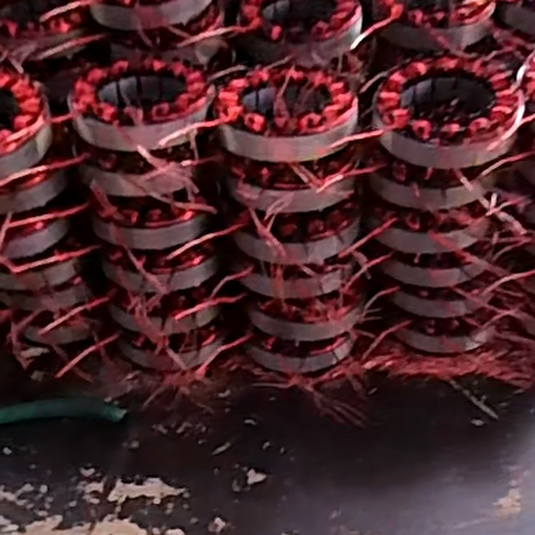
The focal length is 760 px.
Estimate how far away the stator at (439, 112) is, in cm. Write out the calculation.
Opposite edges: (372, 110), (523, 110)
True span: about 9.3 cm
Span in the image = 523 - 372 = 151 px
Depth = focal length * true span / span in the image = 760 * 9.3 / 151 = 46.8 cm
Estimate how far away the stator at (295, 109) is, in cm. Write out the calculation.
Opposite edges: (216, 113), (358, 113)
True span: about 8.8 cm
Span in the image = 358 - 216 = 142 px
Depth = focal length * true span / span in the image = 760 * 8.8 / 142 = 47.1 cm
